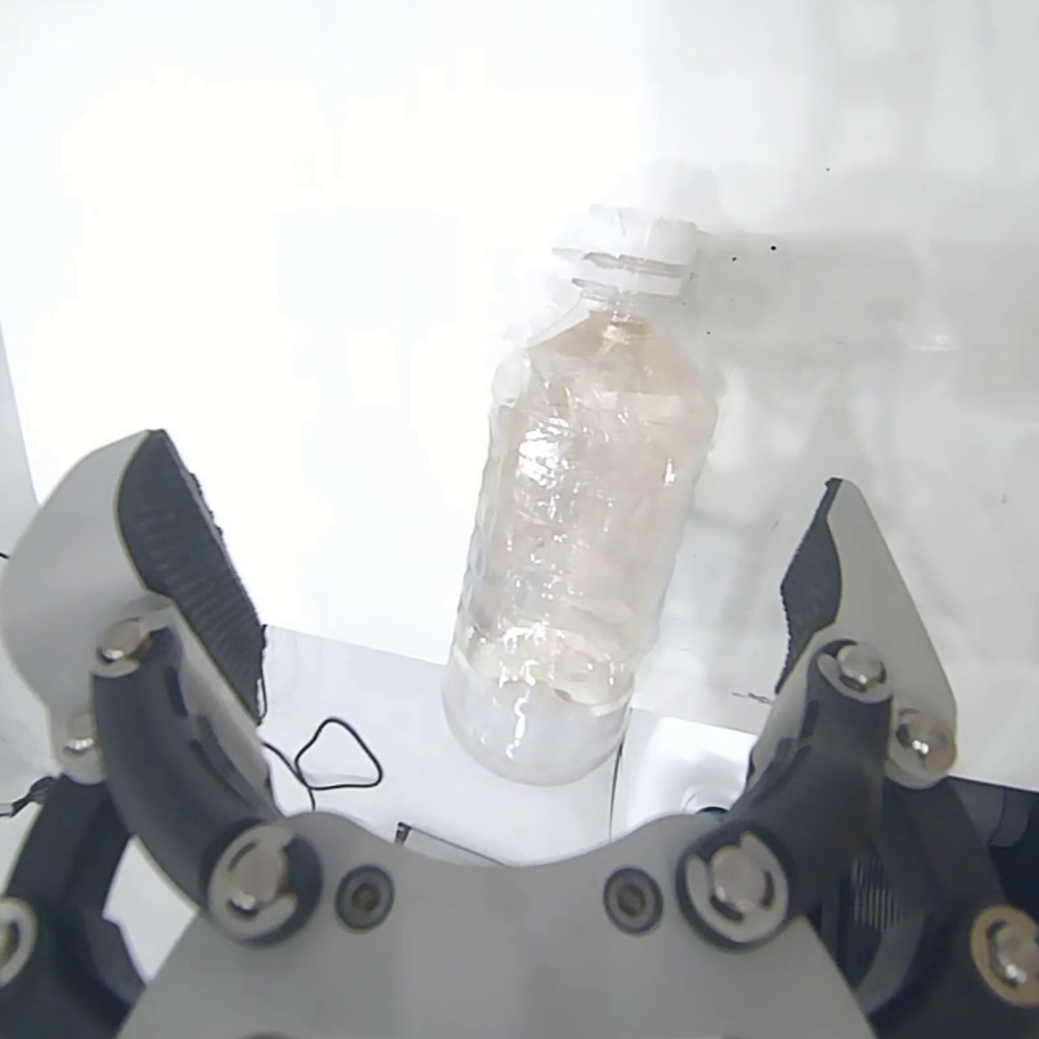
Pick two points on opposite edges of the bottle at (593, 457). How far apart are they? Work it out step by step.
Physical size ≈ 17.5 cm
Endpoints: (522, 781), (646, 217)
Apparent size = √((646 − 522)² + (781 − 217)²) = 577 px
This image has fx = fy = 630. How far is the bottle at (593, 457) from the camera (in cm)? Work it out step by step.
Depth = focal length × physical size ÷ apparent size = 630 × 17.5 ÷ 577 = 19.1 cm
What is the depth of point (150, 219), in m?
0.242
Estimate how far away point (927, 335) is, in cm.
18.9
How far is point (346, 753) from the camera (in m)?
1.181
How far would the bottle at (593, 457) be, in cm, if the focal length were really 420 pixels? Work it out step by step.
Depth = focal length × physical size ÷ apparent size = 420 × 17.5 ÷ 577 = 12.7 cm
